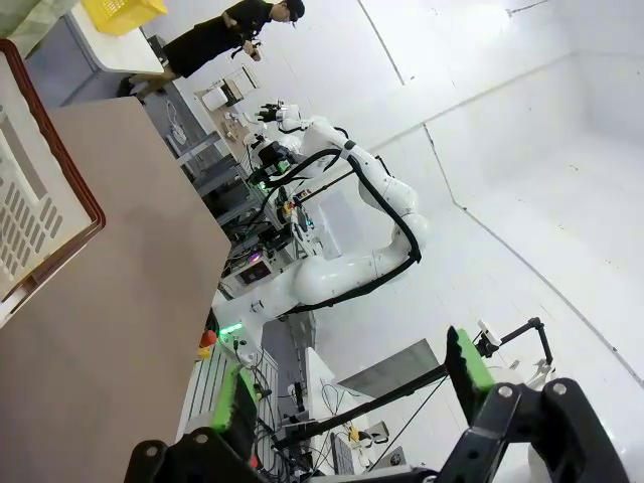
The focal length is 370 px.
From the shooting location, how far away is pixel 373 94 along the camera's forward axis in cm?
397.4

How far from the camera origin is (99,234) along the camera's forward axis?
0.580m

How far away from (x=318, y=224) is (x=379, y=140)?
168.7 centimetres

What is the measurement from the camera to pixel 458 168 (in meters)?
4.434

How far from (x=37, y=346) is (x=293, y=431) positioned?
0.950 m

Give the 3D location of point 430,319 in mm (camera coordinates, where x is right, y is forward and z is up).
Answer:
(1041, 3382, -692)

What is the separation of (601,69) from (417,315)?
3942 millimetres

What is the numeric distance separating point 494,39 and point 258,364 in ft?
14.467

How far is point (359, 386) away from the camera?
128.1cm

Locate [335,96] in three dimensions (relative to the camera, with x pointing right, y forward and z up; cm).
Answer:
(15.0, 399.3, 176.6)

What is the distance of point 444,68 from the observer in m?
3.791

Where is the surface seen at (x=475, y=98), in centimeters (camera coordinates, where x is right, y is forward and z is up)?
(188.0, 395.9, 184.4)

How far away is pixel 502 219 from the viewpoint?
12.656 ft

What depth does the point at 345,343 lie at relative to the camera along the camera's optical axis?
12.358ft

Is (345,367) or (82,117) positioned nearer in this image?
(82,117)

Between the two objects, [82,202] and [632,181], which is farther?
[632,181]

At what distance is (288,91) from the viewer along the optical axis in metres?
3.950

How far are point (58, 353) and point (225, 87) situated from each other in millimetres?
2604

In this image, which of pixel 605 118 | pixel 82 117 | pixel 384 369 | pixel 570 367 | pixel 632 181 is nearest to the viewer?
pixel 82 117

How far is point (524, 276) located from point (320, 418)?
2.710 m

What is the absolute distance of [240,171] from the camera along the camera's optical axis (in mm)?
2637

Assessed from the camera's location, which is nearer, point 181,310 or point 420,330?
point 181,310

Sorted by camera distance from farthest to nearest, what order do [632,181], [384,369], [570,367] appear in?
[632,181] → [570,367] → [384,369]
